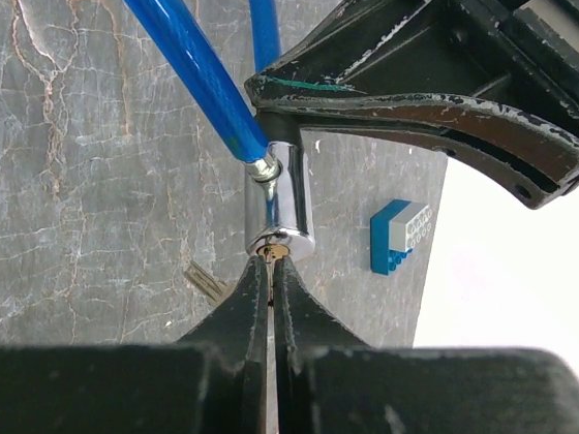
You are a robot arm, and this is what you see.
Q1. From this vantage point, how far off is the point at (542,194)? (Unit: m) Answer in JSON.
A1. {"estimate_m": 0.159}

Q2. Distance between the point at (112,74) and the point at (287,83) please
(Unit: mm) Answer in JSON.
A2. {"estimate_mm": 95}

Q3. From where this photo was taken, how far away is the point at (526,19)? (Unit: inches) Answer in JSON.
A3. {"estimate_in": 5.3}

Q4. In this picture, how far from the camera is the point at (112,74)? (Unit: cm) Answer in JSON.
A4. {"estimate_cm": 21.1}

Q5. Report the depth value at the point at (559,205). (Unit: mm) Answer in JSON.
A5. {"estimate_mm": 599}

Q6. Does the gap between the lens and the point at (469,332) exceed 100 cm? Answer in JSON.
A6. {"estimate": false}

